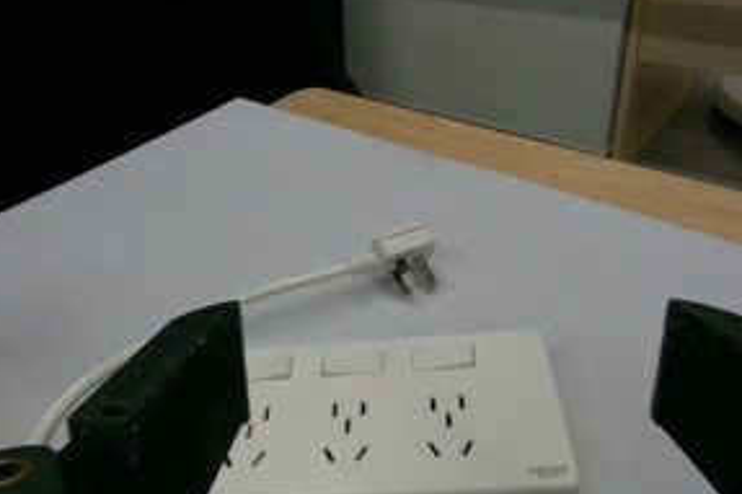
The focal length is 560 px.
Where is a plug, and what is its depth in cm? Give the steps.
Pixel: (402, 247)
Edge pixels: (400, 228), (410, 289)
Span in the image = sqrt((410 - 400)^2 + (289 - 228)^2) = 62 px
Physical span: about 3.7 cm
Distance from the camera = focal length * physical span / span in the image = 560 * 3.7 / 62 = 33.4 cm
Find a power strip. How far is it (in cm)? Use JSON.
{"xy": [404, 430], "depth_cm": 23.9}
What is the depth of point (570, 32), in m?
1.339
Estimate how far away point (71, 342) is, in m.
0.340
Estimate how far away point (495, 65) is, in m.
1.480
